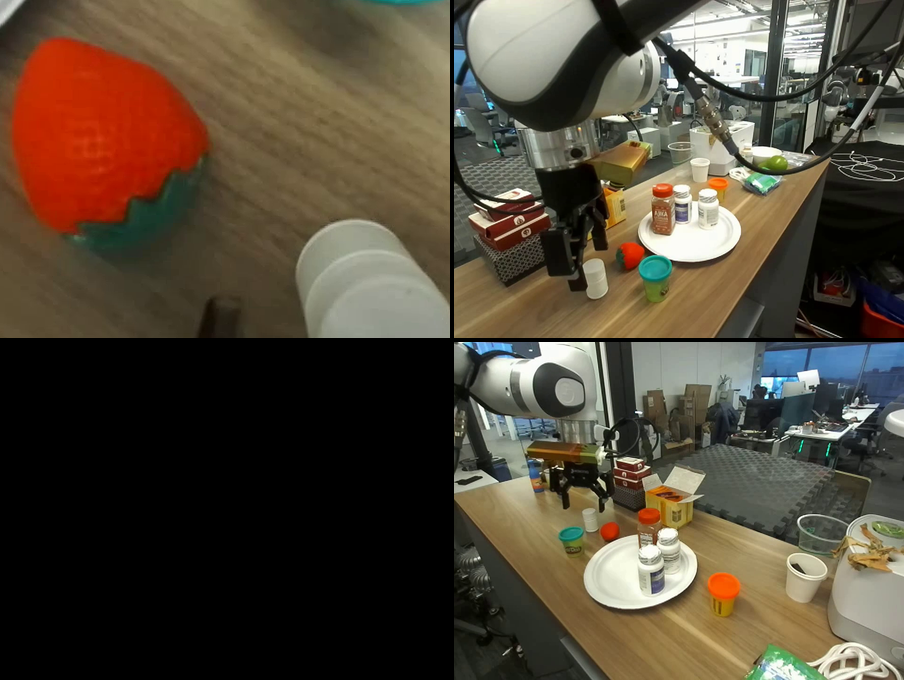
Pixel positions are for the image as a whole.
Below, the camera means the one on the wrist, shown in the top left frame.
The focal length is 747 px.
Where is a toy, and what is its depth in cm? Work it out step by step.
Location: (103, 136)
Edges: (11, 116), (197, 188)
Apparent size = √((197 - 11)² + (188 - 116)²) = 199 px
Physical size ≈ 4.5 cm
Distance = focal length × physical size / apparent size = 747 × 4.5 / 199 = 16.9 cm
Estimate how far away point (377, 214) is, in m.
0.21
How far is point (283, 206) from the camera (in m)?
0.21
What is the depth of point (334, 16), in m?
0.20
